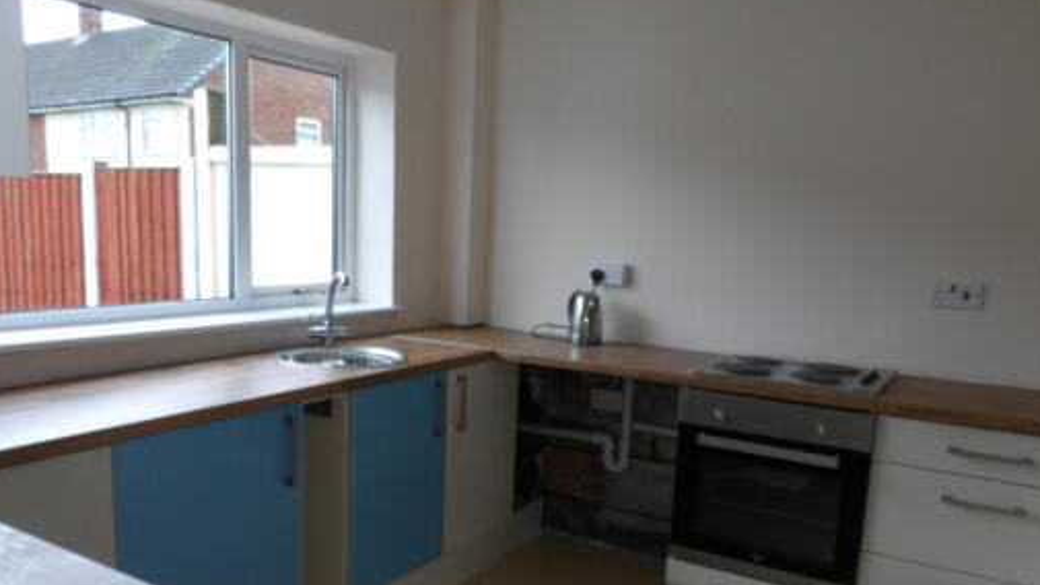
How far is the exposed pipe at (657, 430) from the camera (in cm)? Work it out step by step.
Opposite edges: (631, 426), (677, 435)
Actual span: about 19.3 cm
Apparent span = sqrt((677 - 631)^2 + (435 - 426)^2) = 47 px
Focal length: about 830 px
Depth = focal length * actual span / apparent span = 830 * 19.3 / 47 = 340.8 cm
